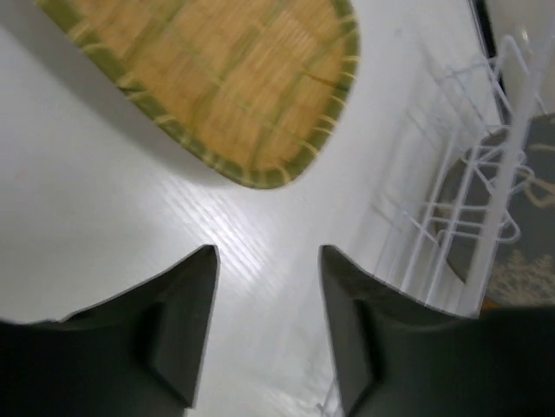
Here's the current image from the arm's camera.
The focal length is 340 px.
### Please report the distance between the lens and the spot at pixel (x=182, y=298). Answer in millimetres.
95 millimetres

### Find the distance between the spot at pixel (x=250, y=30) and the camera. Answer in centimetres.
22.8 centimetres

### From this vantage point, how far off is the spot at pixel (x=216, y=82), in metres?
0.214 metres

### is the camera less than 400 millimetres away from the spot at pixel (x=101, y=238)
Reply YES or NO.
YES

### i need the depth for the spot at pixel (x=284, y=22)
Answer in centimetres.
23.8 centimetres

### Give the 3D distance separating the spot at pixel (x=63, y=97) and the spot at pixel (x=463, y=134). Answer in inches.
17.0 inches

